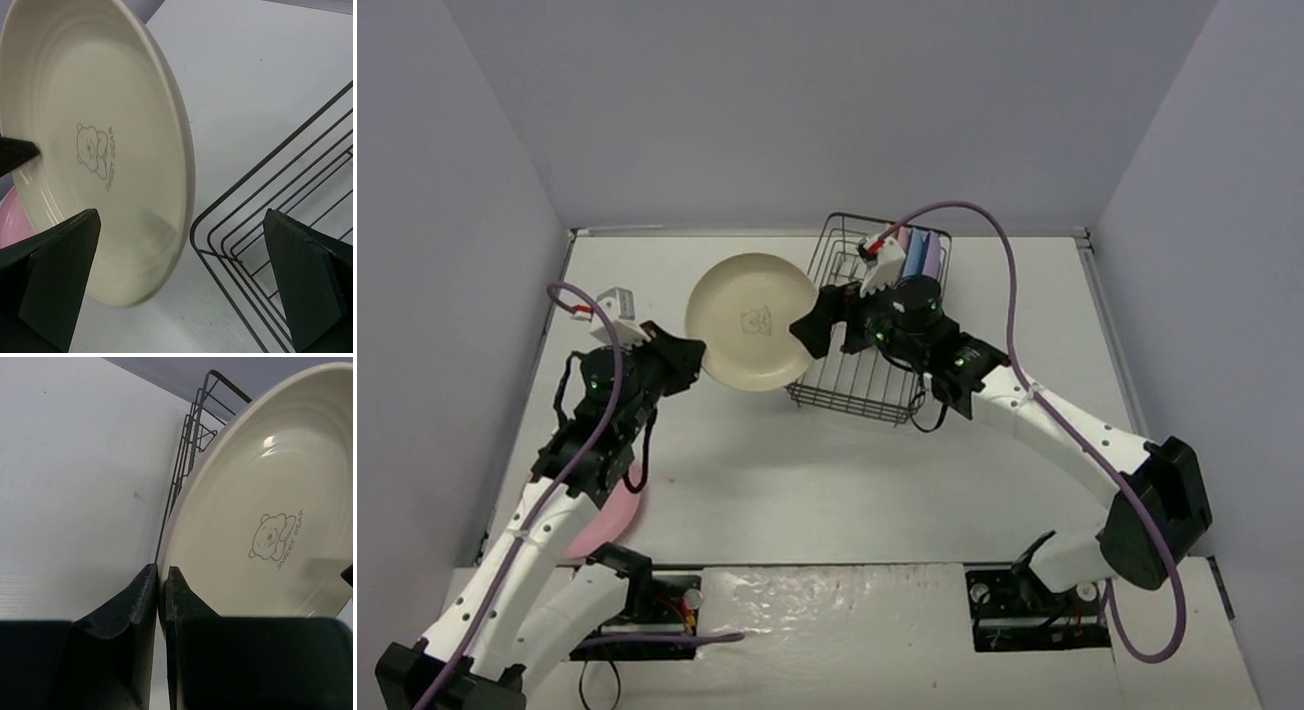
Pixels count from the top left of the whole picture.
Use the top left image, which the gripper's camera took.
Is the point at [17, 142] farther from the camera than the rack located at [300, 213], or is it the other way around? The rack located at [300, 213]
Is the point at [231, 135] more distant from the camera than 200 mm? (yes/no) Yes
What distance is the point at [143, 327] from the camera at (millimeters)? About 390 mm
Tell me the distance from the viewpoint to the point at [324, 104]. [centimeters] About 41.3 cm
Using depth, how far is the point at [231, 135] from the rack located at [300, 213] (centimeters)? About 15.9 cm
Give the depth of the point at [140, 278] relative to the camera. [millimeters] About 168 mm
